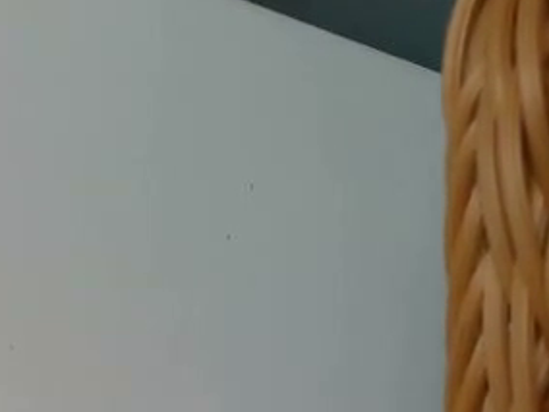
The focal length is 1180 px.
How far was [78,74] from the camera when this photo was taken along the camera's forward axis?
1.180 feet

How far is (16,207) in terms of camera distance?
0.34 m

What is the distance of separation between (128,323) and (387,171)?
12.8 centimetres

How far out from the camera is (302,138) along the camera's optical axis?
1.345 feet

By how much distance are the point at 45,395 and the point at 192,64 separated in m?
0.12

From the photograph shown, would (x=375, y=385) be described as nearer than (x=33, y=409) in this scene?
No

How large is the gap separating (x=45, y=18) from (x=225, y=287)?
0.10 metres

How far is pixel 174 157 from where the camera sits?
37.4cm

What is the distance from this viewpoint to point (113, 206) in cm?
35.5

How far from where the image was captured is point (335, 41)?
434mm

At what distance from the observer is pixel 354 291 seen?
0.41m

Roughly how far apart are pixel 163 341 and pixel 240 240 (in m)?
0.05

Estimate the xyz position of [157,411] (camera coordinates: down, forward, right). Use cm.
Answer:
(5.9, 34.6, -3.4)

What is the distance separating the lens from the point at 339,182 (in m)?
0.41

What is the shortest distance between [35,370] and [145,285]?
0.04 m

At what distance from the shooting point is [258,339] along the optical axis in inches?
14.75

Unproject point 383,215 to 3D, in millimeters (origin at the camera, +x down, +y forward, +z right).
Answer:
(3, 425, 39)

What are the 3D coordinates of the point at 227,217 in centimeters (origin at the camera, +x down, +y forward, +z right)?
(0.4, 38.0, -1.5)

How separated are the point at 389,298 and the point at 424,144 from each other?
6.7 cm
